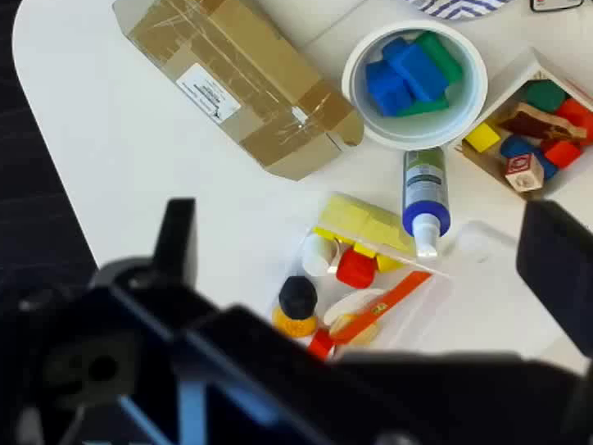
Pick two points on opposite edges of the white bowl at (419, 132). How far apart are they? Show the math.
Physical size: about 14.1 cm
Edge pixels: (362, 115), (476, 49)
Size in pixels = sqrt((476 - 362)^2 + (115 - 49)^2) = 132 px
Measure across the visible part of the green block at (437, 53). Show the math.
Physical size: about 6.6 cm
Edge pixels: (421, 33), (459, 80)
Size in pixels = sqrt((459 - 421)^2 + (80 - 33)^2) = 60 px
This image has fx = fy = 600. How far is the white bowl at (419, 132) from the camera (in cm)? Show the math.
Depth = focal length * physical size / size in pixels = 600 * 14.1 / 132 = 64.1 cm
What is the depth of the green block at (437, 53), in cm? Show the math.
Depth = focal length * physical size / size in pixels = 600 * 6.6 / 60 = 66.0 cm
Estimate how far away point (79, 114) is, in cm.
86.0
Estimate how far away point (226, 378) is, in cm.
8.5
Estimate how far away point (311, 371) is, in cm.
8.4
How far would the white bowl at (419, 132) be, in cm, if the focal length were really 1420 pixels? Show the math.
Depth = focal length * physical size / size in pixels = 1420 * 14.1 / 132 = 151.7 cm
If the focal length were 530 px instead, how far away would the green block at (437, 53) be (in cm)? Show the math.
Depth = focal length * physical size / size in pixels = 530 * 6.6 / 60 = 58.3 cm
